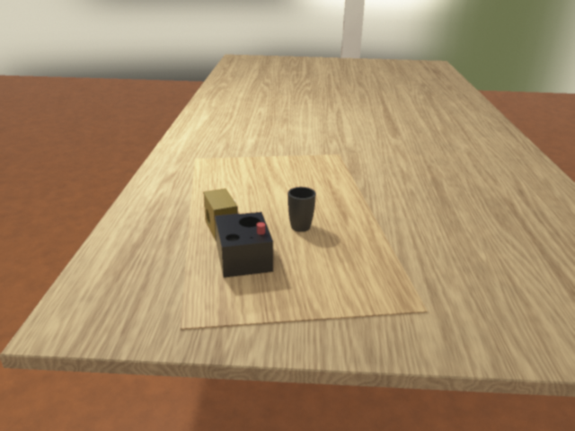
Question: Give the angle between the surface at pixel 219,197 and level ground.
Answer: approximately 0°

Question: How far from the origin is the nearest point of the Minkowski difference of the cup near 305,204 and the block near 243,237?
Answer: approximately 2.5 inches

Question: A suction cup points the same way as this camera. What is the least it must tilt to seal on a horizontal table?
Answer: approximately 61°

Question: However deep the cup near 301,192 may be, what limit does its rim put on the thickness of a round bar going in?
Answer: approximately 1.9 inches

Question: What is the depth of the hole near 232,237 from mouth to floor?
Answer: approximately 0.3 inches

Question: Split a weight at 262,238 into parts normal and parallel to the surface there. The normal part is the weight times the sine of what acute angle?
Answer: approximately 87°

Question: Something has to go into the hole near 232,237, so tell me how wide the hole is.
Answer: approximately 0.9 inches

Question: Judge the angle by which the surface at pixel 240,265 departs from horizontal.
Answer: approximately 90°

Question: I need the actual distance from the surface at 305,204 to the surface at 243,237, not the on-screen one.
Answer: approximately 6.3 inches

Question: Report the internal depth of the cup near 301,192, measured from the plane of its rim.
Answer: approximately 2.9 inches

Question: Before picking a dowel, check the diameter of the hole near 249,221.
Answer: approximately 1.5 inches

